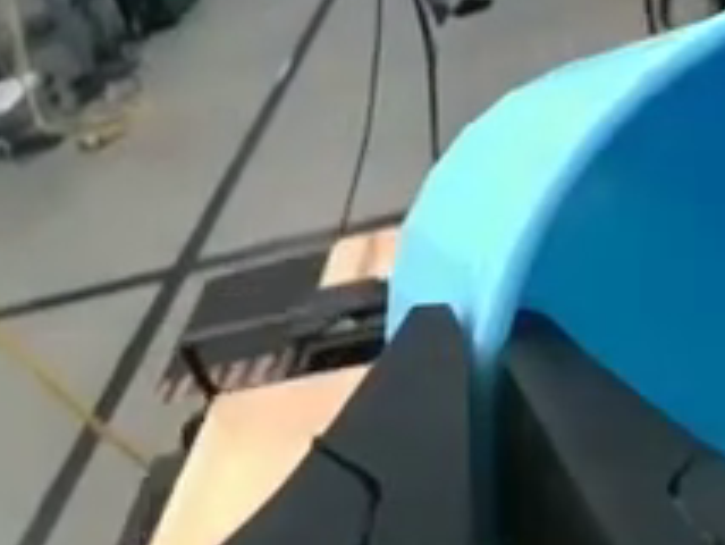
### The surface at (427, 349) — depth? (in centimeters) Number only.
9

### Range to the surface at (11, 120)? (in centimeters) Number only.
463

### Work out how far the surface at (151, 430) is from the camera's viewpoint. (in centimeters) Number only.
253

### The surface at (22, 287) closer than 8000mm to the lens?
yes

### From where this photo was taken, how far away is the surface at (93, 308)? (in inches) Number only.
125

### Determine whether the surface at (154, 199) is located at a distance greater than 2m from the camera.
yes

